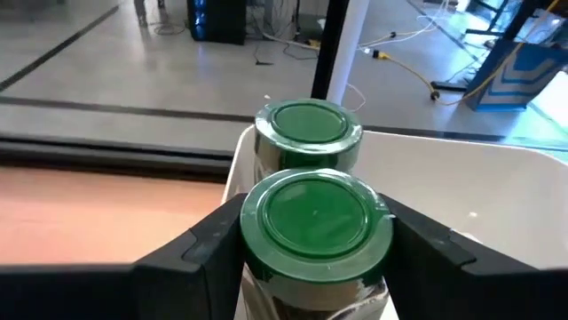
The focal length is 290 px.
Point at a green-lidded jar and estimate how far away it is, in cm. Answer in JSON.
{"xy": [308, 130], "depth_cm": 11.4}
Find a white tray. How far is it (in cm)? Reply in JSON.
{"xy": [490, 188], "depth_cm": 19.1}
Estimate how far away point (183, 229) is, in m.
0.204
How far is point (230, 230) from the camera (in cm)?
7.4
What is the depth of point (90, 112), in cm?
169.1
